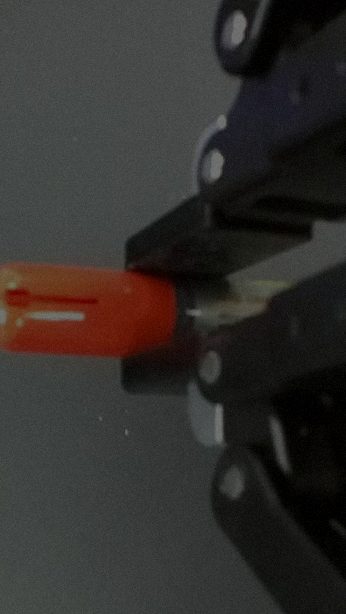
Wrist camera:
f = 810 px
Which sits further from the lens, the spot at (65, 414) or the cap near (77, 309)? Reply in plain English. The spot at (65, 414) is deeper.
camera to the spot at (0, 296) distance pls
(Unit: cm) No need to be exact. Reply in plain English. The camera is 15 cm from the spot at (0, 296).
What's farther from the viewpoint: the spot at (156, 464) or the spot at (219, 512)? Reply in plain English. The spot at (156, 464) sits farther back.
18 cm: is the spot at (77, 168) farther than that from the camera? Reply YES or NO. YES
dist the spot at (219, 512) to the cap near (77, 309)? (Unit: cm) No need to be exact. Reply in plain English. Around 5 cm.
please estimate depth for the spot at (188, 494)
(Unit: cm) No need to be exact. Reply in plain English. Approximately 32 cm.
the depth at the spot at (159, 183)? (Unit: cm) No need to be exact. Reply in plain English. Close to 35 cm.
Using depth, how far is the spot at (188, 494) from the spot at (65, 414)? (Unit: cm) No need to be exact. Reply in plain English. Roughly 6 cm in a straight line.
